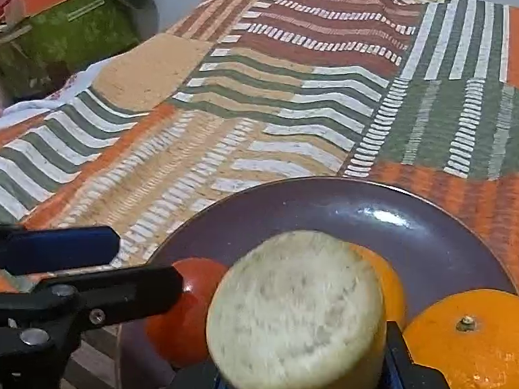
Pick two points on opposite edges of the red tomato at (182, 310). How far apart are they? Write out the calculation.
Real size ≈ 4.4 cm
Edge pixels: (171, 363), (194, 257)
Size in pixels = √((194 - 171)² + (363 - 257)²) = 108 px
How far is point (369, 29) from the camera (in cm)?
41.0
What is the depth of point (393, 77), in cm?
37.0
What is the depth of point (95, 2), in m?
1.221
